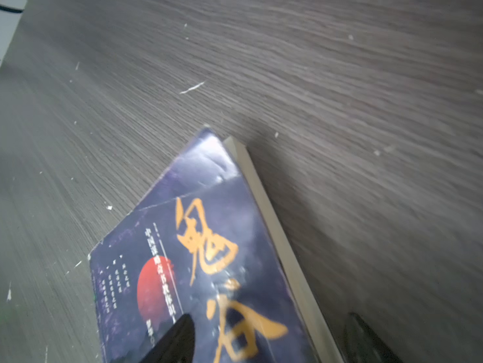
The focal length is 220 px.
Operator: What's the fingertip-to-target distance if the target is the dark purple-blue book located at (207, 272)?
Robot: 3.9 centimetres.
